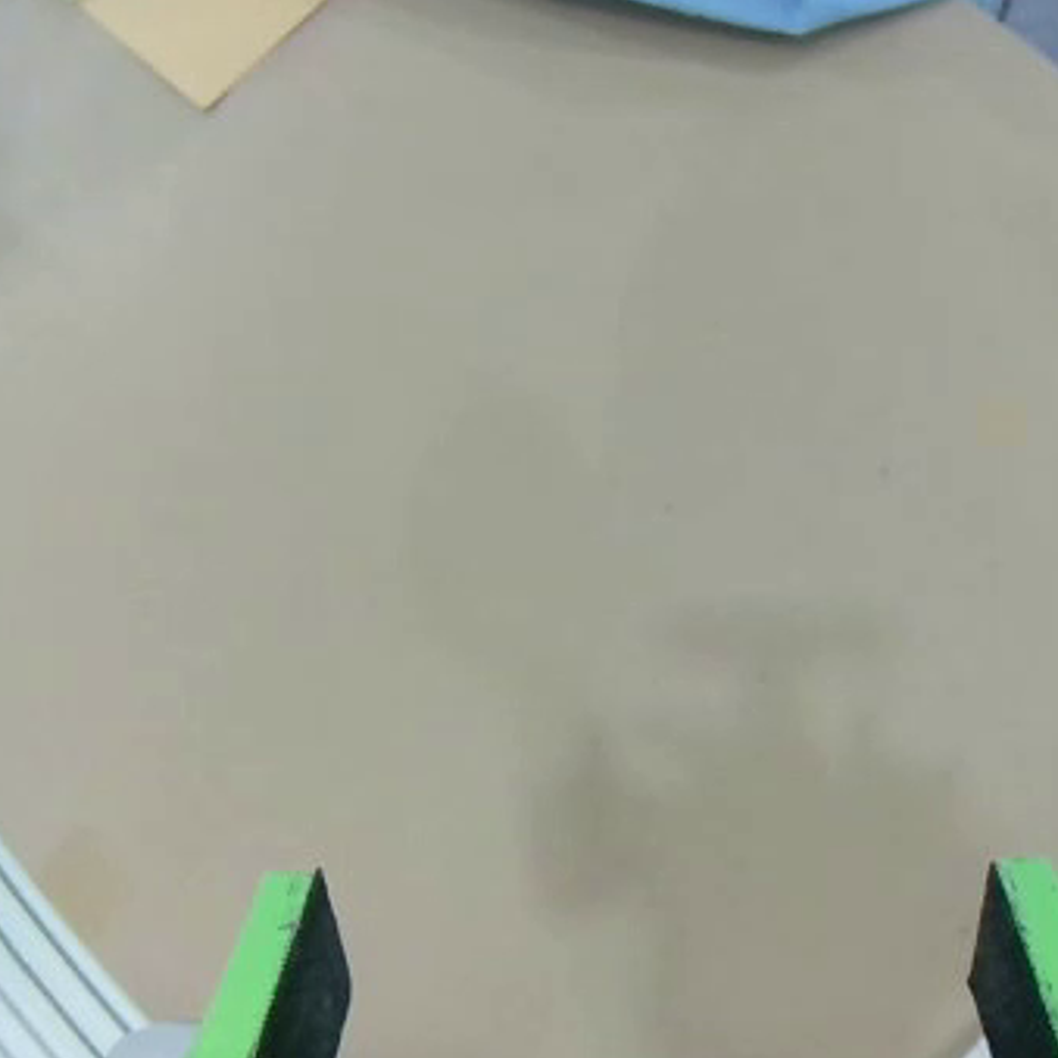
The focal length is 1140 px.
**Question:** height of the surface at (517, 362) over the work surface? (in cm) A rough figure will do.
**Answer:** Approximately 0 cm

